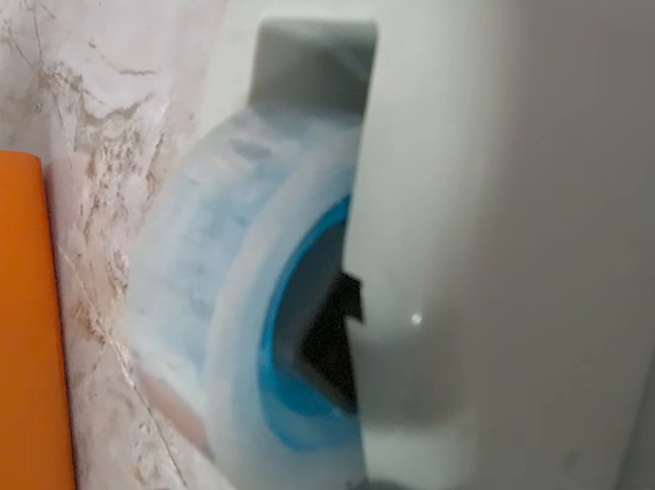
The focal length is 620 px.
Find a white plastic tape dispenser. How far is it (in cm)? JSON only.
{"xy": [404, 257], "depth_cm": 6.5}
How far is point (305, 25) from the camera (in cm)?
8.0
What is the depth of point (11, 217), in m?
0.271
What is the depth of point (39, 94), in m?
0.307
